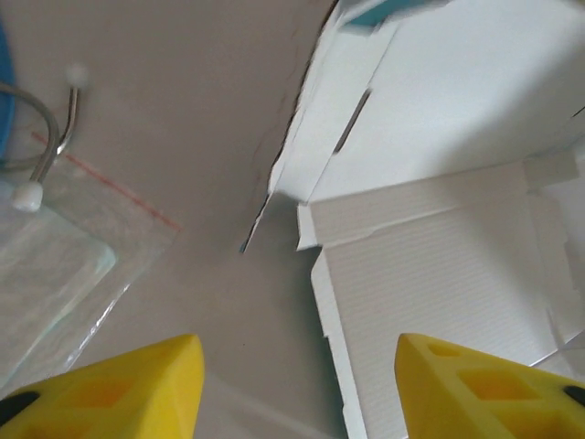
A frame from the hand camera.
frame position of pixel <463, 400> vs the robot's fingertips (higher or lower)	Lower.
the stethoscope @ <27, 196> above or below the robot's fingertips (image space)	Above.
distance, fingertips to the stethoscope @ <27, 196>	0.146 m.
